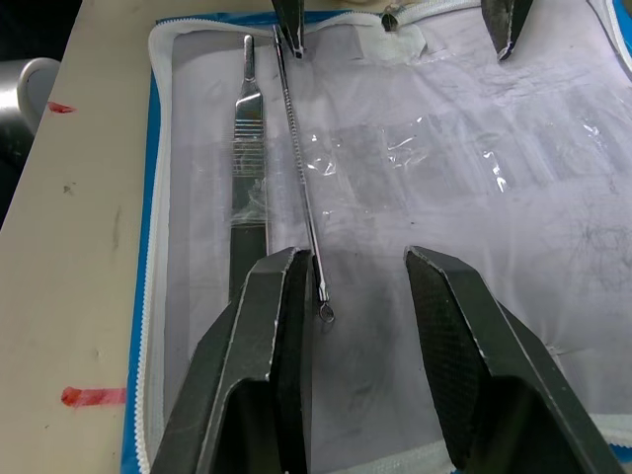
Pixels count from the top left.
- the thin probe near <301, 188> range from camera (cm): 12.0
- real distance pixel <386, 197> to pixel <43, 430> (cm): 10.9
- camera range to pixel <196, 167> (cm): 12.4
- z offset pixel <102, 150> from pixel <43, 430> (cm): 3.8
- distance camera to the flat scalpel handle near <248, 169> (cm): 12.2
